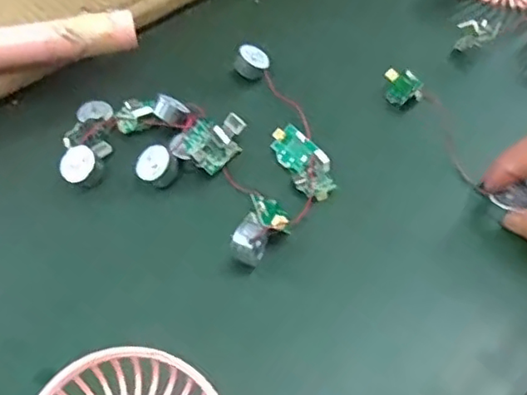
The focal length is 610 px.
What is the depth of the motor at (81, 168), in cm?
39.6
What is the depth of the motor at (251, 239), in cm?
35.2
